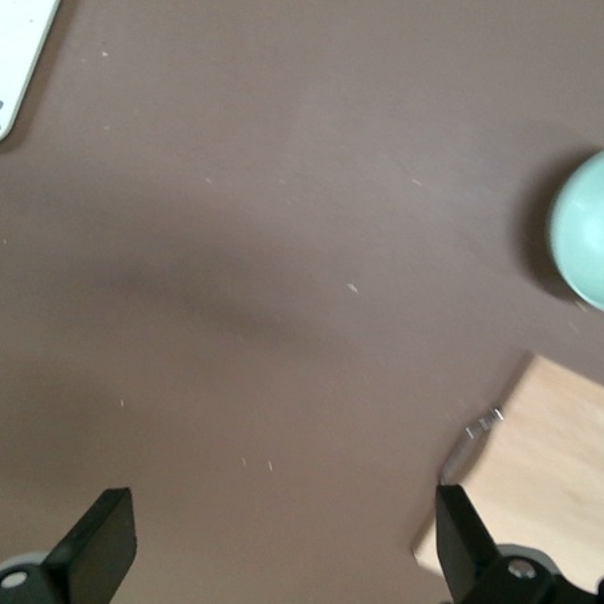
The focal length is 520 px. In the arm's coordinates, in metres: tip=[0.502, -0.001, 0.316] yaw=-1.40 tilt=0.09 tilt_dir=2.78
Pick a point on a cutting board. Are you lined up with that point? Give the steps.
Cutting board: pixel (572, 481)
Going straight down, the gripper lands at: (319, 308)
Gap right in the image ≈ 0.238 m
Gap up in the image ≈ -0.166 m
Image right, in the arm's axes = (cos(yaw), sin(yaw)) = (cos(-1.40), sin(-1.40)) = (0.170, -0.985)
Image up, in the arm's axes = (-sin(yaw), cos(yaw)) = (0.985, 0.170)
Move = gap right × image right + gap up × image up = 0.238 × (0.170, -0.985) + (-0.166) × (0.985, 0.170) = (-0.123, -0.263) m
Target = tip + move = (0.502, -0.001) + (-0.123, -0.263) = (0.379, -0.264) m
Length of the move = √((-0.123)² + (-0.263)²) = 0.290 m
Lined up (within 0.02 m)? 0.290 ≥ 0.02, so no
